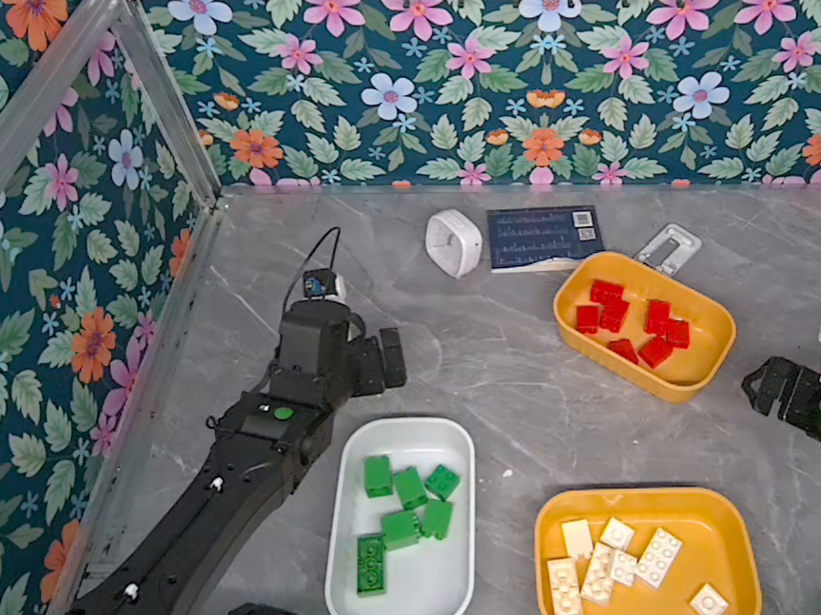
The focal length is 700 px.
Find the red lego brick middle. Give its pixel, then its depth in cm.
(657, 313), 103.5 cm
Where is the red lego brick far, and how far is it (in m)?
(609, 297), 1.052 m
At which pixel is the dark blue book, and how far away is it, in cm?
(519, 240), 113.9 cm
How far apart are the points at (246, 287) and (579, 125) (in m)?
0.598
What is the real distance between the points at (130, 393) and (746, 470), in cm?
88.1
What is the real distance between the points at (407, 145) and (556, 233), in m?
0.295
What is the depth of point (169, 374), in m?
1.013
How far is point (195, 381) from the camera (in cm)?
98.8
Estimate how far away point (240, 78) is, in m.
1.086
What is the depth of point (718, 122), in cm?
115.6
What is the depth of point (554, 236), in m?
1.146
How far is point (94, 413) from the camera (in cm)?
95.2
